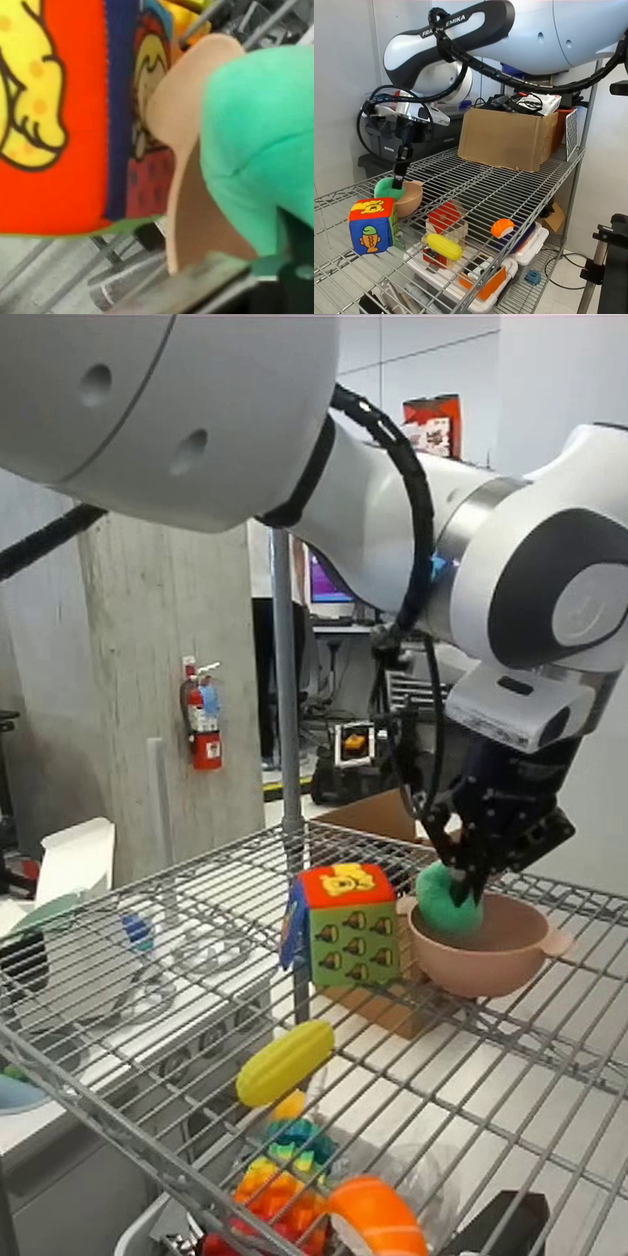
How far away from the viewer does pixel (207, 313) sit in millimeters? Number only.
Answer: 112
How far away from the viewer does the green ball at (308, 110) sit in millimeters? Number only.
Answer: 150
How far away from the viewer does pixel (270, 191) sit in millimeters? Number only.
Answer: 153
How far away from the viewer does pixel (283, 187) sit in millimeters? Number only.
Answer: 150
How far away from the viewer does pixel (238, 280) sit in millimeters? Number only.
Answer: 122
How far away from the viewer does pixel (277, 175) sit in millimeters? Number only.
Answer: 150
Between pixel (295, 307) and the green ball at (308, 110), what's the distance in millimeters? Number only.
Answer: 54
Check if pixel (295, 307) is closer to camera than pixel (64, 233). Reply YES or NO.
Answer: YES
